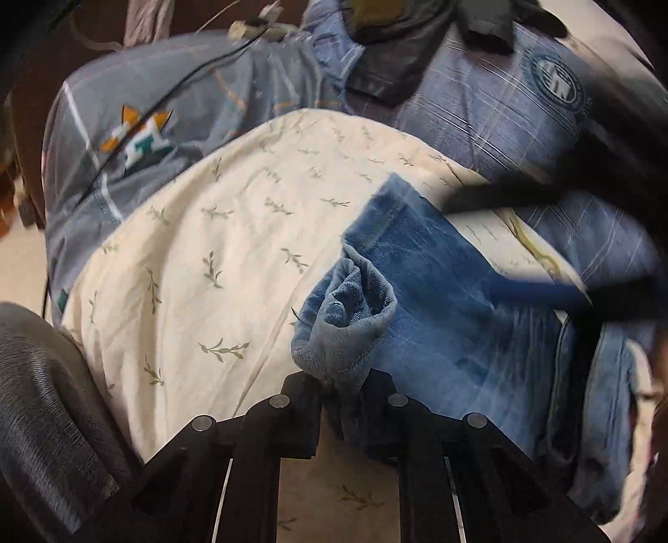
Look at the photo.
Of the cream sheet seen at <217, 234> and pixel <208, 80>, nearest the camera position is the cream sheet seen at <217, 234>.
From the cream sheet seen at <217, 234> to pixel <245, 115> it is 27 cm.
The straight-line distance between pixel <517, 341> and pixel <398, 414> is 14 cm.
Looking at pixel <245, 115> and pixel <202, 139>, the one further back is pixel <245, 115>.
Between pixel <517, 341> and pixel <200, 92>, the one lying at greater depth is pixel <200, 92>.
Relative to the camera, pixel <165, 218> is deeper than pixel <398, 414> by 10 cm.
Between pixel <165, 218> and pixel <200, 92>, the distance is 27 cm.
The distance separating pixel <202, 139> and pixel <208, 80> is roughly 14 cm.
